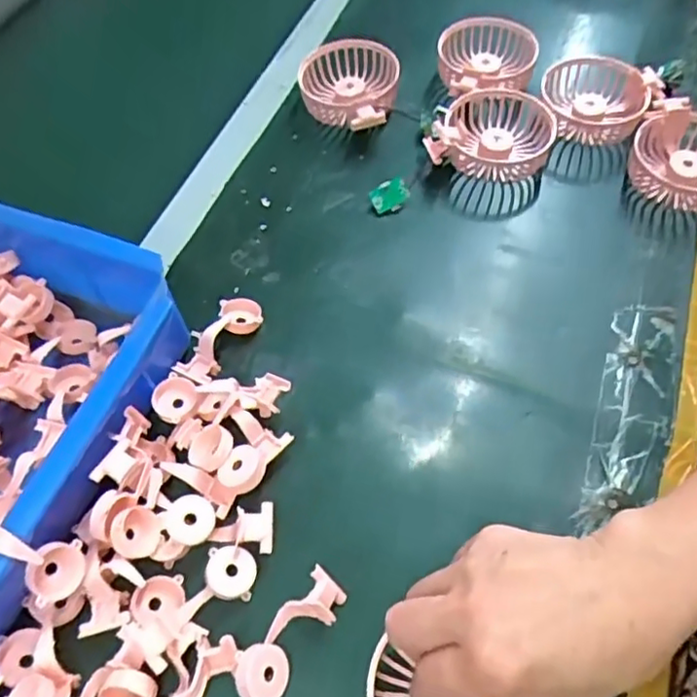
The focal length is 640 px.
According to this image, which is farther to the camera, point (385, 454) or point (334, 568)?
point (385, 454)

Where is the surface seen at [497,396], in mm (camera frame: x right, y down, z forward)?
(101, 32, 434)

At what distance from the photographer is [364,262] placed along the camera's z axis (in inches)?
19.54

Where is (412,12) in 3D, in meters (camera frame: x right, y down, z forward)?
(0.079, -0.415, 0.796)

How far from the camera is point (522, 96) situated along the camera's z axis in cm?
54.4

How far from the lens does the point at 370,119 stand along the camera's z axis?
542 mm

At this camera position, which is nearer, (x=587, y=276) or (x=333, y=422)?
(x=333, y=422)

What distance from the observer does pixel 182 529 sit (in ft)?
1.23

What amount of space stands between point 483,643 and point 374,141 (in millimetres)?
417

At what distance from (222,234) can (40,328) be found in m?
0.15

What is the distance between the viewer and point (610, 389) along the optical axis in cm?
43.6

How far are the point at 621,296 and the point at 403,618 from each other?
29.2 cm

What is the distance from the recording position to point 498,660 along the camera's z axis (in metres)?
0.27

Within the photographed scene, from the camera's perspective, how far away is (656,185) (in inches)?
20.20

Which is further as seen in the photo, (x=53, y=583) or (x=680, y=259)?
(x=680, y=259)

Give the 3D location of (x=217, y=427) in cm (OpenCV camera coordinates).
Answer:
(-8.2, 5.0, 40.3)

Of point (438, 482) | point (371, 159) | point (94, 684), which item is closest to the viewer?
point (94, 684)

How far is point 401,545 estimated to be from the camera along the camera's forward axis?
0.38 meters

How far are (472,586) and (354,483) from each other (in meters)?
0.12

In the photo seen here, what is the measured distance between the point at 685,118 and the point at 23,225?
1.700 ft

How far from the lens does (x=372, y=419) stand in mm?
429

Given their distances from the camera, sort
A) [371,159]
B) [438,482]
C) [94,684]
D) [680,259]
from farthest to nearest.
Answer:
1. [371,159]
2. [680,259]
3. [438,482]
4. [94,684]

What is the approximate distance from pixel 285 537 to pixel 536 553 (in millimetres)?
150
